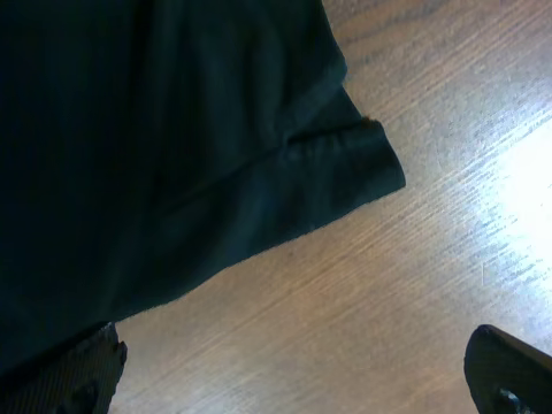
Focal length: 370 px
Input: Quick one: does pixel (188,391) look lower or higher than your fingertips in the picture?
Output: Lower
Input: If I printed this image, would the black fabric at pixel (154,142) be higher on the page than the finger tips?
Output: Yes
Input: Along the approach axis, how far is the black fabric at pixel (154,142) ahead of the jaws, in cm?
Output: 11.0
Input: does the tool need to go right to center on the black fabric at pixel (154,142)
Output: No
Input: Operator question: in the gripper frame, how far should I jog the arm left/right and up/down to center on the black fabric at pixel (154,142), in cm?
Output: left 7.0, then up 2.3
